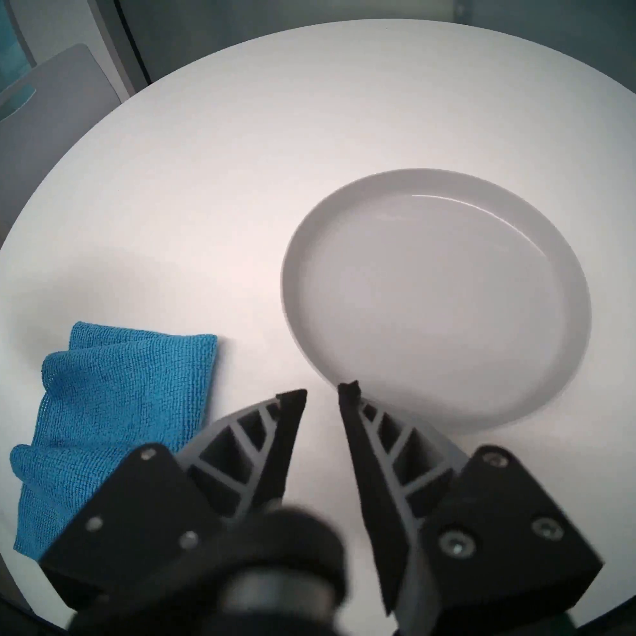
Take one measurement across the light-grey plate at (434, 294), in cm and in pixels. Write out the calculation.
True size ≈ 18.6 cm
Opposite edges: (284, 258), (589, 335)
Apparent size = sqrt((589 - 284)^2 + (335 - 258)^2) = 315 px
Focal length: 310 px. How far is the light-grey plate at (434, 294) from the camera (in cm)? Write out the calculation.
Depth = focal length * true size / apparent size = 310 * 18.6 / 315 = 18.3 cm
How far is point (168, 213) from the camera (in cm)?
25.9
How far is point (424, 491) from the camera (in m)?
0.067
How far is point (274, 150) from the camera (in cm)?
28.7
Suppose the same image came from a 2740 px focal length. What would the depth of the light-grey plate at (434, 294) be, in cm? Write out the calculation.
Depth = focal length * true size / apparent size = 2740 * 18.6 / 315 = 161.8 cm
